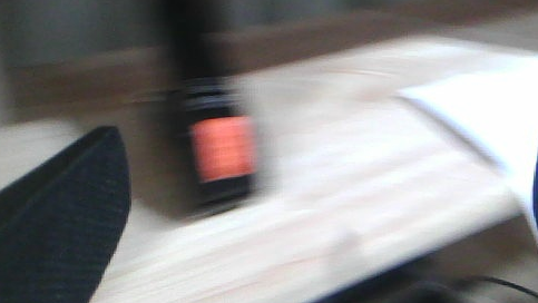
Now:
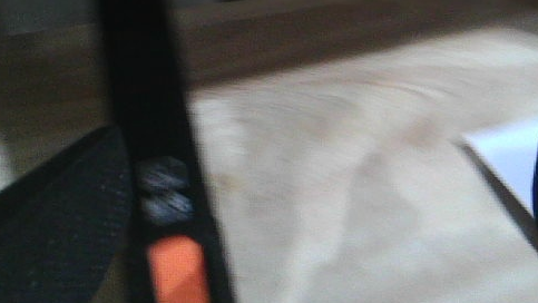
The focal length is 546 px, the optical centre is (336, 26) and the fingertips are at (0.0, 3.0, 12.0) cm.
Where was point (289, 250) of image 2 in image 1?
[289, 157]
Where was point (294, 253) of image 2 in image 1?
[293, 158]
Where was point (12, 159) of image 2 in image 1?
[80, 127]
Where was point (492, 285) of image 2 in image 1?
[425, 164]
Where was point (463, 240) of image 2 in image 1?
[404, 143]
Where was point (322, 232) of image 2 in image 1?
[308, 147]
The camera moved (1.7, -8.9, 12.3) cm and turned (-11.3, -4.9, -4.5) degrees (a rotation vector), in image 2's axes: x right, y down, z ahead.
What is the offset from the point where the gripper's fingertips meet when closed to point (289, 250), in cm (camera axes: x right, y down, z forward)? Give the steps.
Same point in image 1: (289, 157)
Lens distortion: small
Without the rotation = (289, 157) rotated by (11.3, 4.9, 4.5) degrees = (331, 45)
Disparity in y = 45 - 250 = -205 px
Pixels from centre = 45 - 26 = 19 px
Depth = (focal length * move down - pixels from centre * move ahead) / disparity = (546 * (-8.9) - 19 * 12.3) / (-205) = (-4859.4 - 233.7) / (-205) = -5093.1 / (-205) = 24.8 cm
Right of the camera = (x - centre x) * depth / focal length = (289 - 336) * 24.8 / 546 = -2.1 cm
Down from the camera = (y - centre y) * depth / focal length = (250 - 26) * 24.8 / 546 = 10.2 cm
Offset = (right, down, depth) - fingertips = (-2.1, 10.2, 24.8) - (0.0, 3.0, 12.0) = (-2.1, 7.2, 12.8) cm
Would the fingertips close on that exact spot? no
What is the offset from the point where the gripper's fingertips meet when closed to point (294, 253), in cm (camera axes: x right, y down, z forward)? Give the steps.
Same point in image 1: (293, 158)
Lens distortion: small
Without the rotation = (293, 158) rotated by (11.3, 4.9, 4.5) degrees = (335, 46)
Disparity in y = 46 - 253 = -207 px
Pixels from centre = 46 - 26 = 20 px
Depth = (focal length * move down - pixels from centre * move ahead) / disparity = (546 * (-8.9) - 20 * 12.3) / (-207) = (-4859.4 - 246) / (-207) = -5105.4 / (-207) = 24.7 cm
Right of the camera = (x - centre x) * depth / focal length = (294 - 336) * 24.7 / 546 = -1.9 cm
Down from the camera = (y - centre y) * depth / focal length = (253 - 26) * 24.7 / 546 = 10.3 cm
Offset = (right, down, depth) - fingertips = (-1.9, 10.3, 24.7) - (0.0, 3.0, 12.0) = (-1.9, 7.3, 12.7) cm
Would the fingertips close on that exact spot? no
